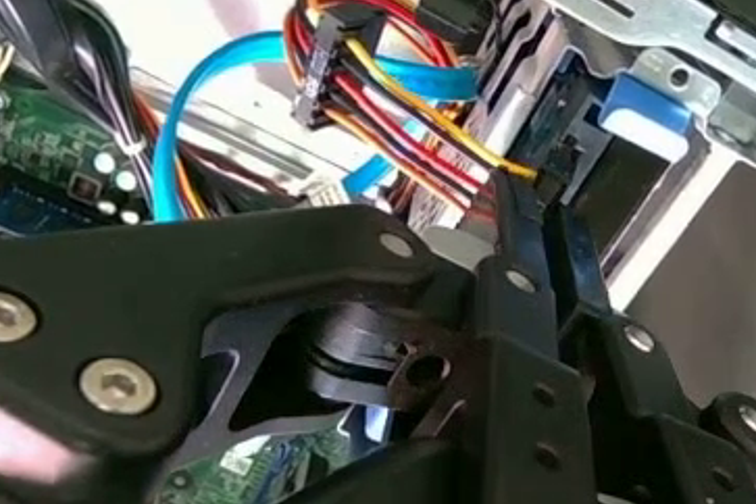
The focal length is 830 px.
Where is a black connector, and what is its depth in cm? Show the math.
Position in the image: (342, 21)
Opposite edges: (311, 127), (359, 5)
Apparent size = sqrt((359 - 311)^2 + (127 - 5)^2) = 131 px
Real size: about 2.6 cm
Distance from the camera = focal length * real size / apparent size = 830 * 2.6 / 131 = 16.5 cm
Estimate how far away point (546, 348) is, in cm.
11.0
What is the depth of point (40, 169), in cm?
31.2
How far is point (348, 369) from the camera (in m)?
0.113
